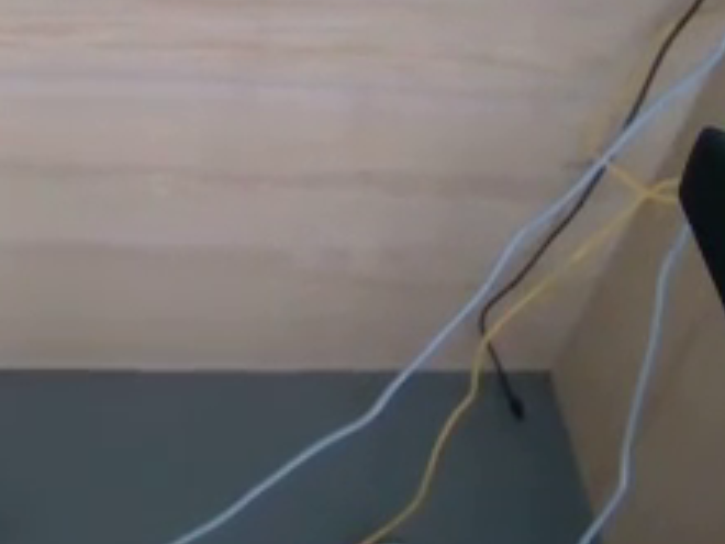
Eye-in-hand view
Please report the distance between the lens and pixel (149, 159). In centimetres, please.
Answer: 97 centimetres
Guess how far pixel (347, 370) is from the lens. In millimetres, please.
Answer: 1251 millimetres
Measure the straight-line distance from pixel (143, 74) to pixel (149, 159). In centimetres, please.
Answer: 10 centimetres
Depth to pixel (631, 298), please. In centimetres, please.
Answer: 113 centimetres
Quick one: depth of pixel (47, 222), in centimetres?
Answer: 101 centimetres
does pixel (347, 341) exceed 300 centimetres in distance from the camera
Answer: No
